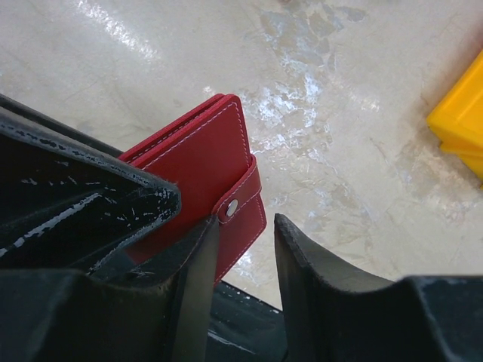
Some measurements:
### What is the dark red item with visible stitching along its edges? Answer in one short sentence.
It looks like a small wallet or card holder.

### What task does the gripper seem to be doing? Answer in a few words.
Handling a small red wallet-like item

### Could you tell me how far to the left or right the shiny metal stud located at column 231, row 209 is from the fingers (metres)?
left 0.007 m

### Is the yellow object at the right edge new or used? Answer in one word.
Unknown

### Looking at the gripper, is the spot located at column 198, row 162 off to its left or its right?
left

